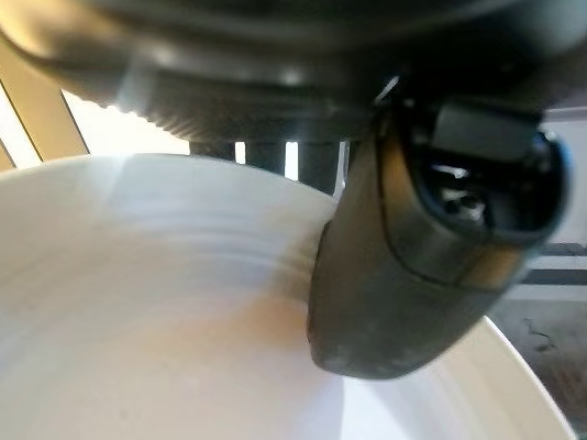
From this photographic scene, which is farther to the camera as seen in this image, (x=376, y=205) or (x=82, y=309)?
(x=82, y=309)

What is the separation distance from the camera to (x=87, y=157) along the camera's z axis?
0.327 feet

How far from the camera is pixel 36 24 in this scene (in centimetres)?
6.5

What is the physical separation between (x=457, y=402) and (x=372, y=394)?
2.9cm

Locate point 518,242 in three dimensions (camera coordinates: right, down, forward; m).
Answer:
(0.035, 0.004, 0.052)

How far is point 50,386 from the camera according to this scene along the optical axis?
0.109 m

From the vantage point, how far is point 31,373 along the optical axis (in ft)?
0.360

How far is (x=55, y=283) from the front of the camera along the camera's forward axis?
11.1cm

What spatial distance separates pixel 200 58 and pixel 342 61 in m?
0.030

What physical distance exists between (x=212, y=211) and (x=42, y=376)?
7.8 cm

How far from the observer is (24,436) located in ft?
0.327

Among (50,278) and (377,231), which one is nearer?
(377,231)

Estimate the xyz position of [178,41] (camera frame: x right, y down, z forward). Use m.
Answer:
(-0.022, -0.035, 0.068)

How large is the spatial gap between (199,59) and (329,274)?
57 millimetres

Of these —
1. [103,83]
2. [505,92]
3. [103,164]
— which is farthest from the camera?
[103,164]

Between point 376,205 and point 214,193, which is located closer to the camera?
point 376,205

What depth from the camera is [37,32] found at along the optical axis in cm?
6.6

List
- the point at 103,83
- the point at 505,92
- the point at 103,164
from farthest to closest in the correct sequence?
the point at 103,164 → the point at 103,83 → the point at 505,92

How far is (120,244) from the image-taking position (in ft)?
0.371

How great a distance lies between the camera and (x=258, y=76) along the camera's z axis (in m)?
0.068

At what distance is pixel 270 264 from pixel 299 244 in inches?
0.63

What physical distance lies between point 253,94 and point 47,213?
0.076 m

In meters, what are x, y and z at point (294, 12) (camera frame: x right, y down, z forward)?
(0.000, -0.036, 0.061)
